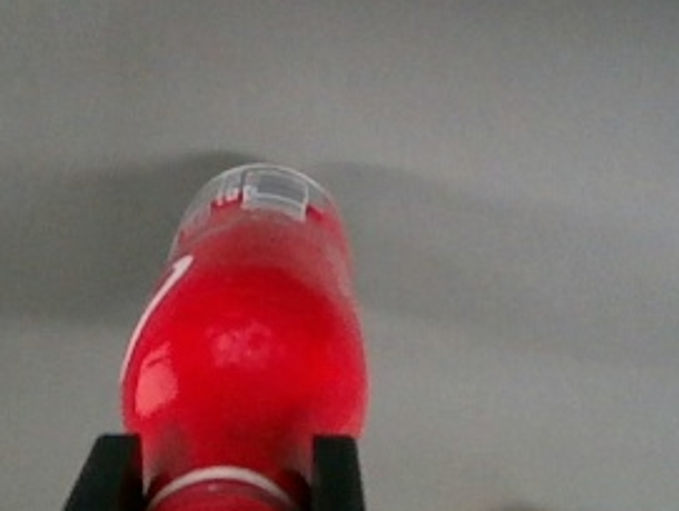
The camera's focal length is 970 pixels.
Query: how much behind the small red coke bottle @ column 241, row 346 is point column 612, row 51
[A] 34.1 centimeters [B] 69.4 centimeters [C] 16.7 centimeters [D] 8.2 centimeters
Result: C
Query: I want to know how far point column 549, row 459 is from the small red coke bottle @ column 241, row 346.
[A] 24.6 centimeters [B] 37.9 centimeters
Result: A
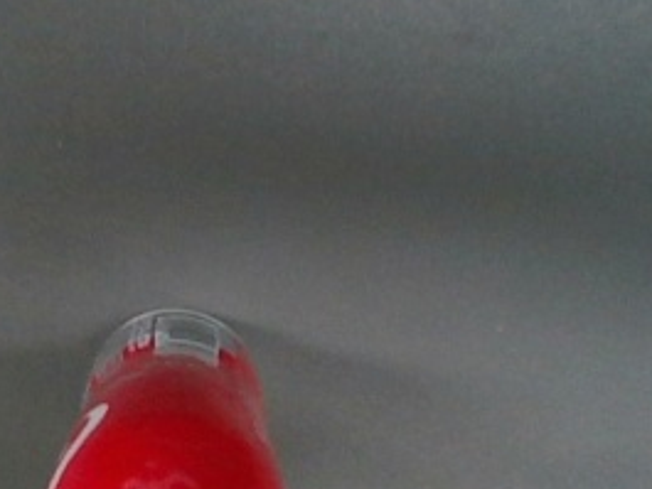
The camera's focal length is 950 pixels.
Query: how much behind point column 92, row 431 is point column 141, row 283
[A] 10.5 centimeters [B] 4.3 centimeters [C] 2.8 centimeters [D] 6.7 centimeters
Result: A
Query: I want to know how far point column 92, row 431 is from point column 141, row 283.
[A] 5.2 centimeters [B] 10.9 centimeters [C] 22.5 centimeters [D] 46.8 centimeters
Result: B
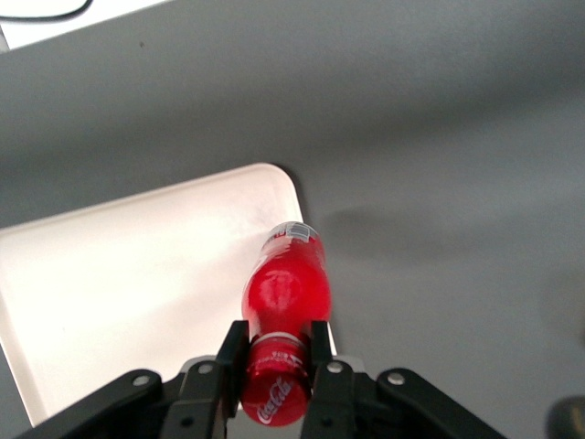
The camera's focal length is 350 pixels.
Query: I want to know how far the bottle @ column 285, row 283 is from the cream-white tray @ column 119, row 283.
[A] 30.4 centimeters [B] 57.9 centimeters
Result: A
